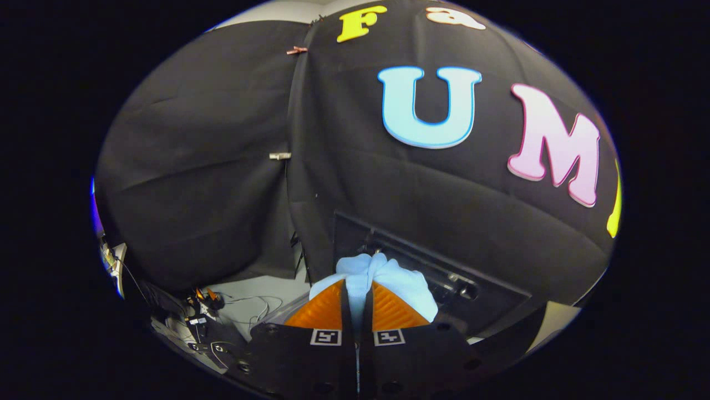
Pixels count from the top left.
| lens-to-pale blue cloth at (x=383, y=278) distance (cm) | 13.7 |
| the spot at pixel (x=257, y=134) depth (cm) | 68.3 |
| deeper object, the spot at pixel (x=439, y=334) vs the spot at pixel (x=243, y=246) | spot at pixel (x=243, y=246) |
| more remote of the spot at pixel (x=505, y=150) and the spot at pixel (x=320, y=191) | spot at pixel (x=320, y=191) |
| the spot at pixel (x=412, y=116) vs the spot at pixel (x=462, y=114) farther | spot at pixel (x=412, y=116) |
